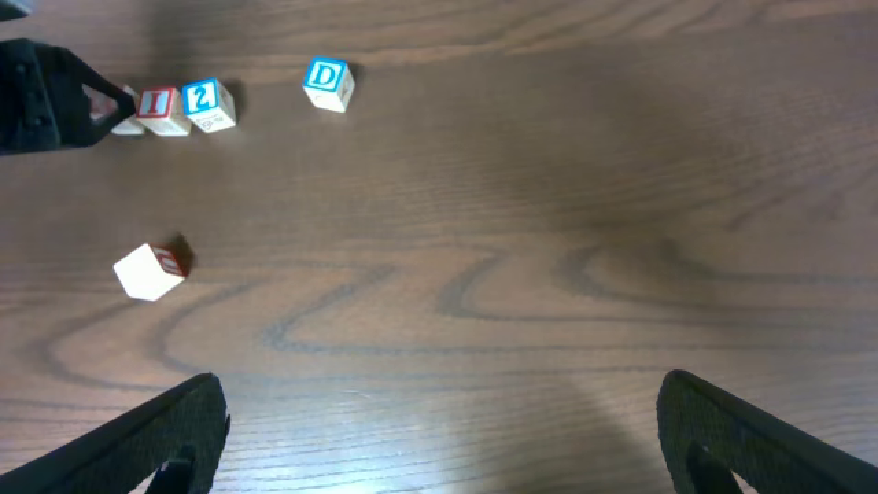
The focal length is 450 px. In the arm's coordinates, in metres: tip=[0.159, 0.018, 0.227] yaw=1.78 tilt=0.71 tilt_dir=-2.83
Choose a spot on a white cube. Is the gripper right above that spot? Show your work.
White cube: at (147, 269)
Going straight down, the gripper lands at: (461, 381)
Offset right in the picture ~ -0.238 m
Offset up in the picture ~ 0.078 m
Picture right, in the arm's axes = (cos(yaw), sin(yaw)) = (cos(1.78), sin(1.78)) = (-0.208, 0.978)
Picture up, in the arm's axes = (-sin(yaw), cos(yaw)) = (-0.978, -0.208)
Move = offset right * picture right + offset up * picture up = -0.238 * (-0.208, 0.978) + 0.078 * (-0.978, -0.208) = (-0.027, -0.249) m
Target = tip + move = (0.159, 0.018) + (-0.027, -0.249) = (0.132, -0.231) m
Length of the move = sqrt((-0.027)**2 + (-0.249)**2) = 0.250 m
Lined up (within 0.02 m)? 0.250 >= 0.02, so no
